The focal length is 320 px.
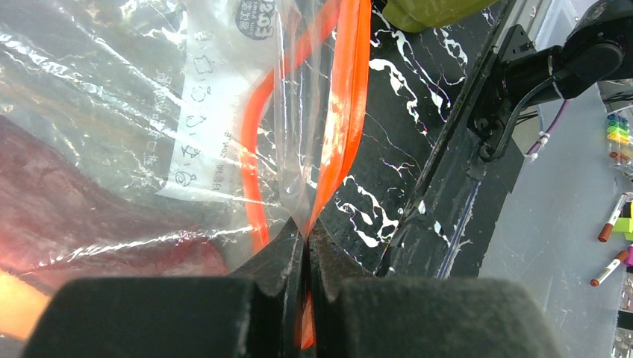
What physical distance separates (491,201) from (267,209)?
0.970ft

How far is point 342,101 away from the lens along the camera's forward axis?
0.119 metres

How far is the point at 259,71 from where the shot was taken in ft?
0.780

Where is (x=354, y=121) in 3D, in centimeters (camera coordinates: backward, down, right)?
(-12.1, -2.3, 1.6)

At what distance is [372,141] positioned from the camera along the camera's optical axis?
30.0 centimetres

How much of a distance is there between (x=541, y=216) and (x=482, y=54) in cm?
24.0

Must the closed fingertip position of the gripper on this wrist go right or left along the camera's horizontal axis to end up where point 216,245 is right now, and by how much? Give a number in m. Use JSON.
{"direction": "left", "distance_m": 0.062}

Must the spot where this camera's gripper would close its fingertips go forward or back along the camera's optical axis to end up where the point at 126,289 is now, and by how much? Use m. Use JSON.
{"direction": "back", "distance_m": 0.116}

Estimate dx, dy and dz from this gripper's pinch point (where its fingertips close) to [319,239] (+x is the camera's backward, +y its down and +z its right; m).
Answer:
(0.039, 0.001, 0.005)

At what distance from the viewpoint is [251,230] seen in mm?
225

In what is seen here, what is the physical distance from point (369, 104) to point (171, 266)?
21.5cm

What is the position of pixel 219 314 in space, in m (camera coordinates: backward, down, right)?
(-0.032, 0.013, -0.009)

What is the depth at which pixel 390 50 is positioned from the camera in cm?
32.3

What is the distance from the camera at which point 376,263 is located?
11.48 inches

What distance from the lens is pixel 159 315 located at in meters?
0.032

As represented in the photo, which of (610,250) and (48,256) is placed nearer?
(48,256)

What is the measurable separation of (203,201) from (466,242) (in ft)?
0.944

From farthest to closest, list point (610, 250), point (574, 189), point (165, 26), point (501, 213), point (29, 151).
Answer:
1. point (610, 250)
2. point (574, 189)
3. point (501, 213)
4. point (165, 26)
5. point (29, 151)

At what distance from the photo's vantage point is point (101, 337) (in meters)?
0.030

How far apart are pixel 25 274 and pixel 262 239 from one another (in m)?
0.130

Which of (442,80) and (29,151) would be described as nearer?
(29,151)

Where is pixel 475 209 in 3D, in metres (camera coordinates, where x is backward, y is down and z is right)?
(-0.369, 0.031, 0.189)

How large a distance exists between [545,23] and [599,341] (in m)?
0.509

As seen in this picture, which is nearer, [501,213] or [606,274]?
[501,213]

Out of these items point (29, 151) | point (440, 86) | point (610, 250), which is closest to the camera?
point (29, 151)

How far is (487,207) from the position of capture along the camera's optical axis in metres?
0.383

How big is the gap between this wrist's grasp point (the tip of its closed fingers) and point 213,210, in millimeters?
95
